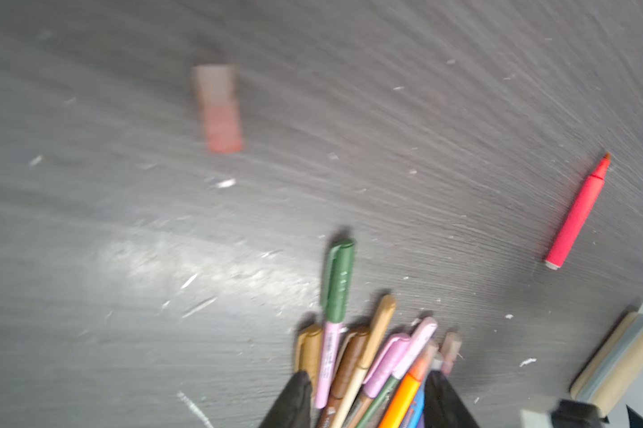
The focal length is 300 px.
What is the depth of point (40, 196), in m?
0.131
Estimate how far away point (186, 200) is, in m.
0.156
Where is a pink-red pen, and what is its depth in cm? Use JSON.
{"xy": [577, 213], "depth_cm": 31.2}
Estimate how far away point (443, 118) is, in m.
0.211
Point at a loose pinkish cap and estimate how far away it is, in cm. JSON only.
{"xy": [218, 109], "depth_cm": 14.0}
